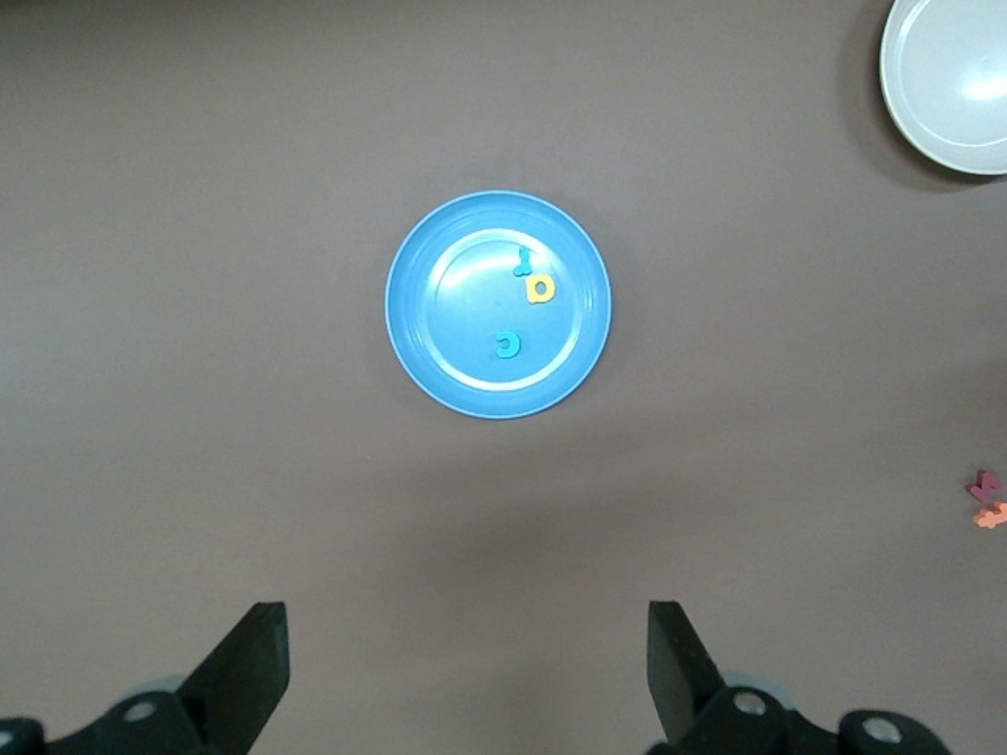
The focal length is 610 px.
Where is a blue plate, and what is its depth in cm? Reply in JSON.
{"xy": [497, 294], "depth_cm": 54.9}
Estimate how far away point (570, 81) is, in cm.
53.0
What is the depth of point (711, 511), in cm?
57.3
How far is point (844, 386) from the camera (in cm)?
55.6
